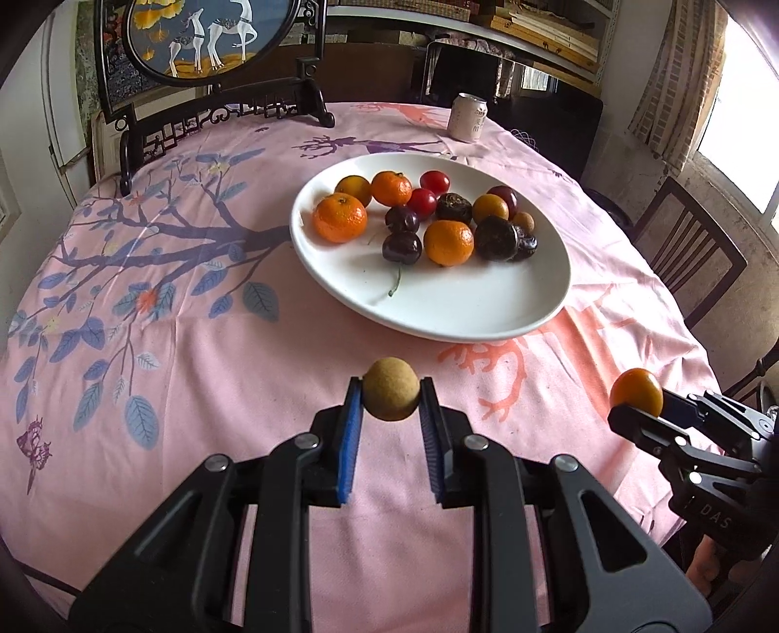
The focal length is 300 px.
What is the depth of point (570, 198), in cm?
38.8
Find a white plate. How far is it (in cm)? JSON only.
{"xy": [474, 302], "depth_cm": 22.8}
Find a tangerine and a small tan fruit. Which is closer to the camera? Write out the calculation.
Tangerine: pixel (339, 216), depth ≈ 22.5 cm
Small tan fruit: pixel (390, 383), depth ≈ 11.0 cm
Comparison: 11.0 < 22.5
Closer: small tan fruit
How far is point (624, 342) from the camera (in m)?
0.226
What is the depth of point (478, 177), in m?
0.321
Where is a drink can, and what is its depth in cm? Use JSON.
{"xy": [469, 110], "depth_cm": 43.3}
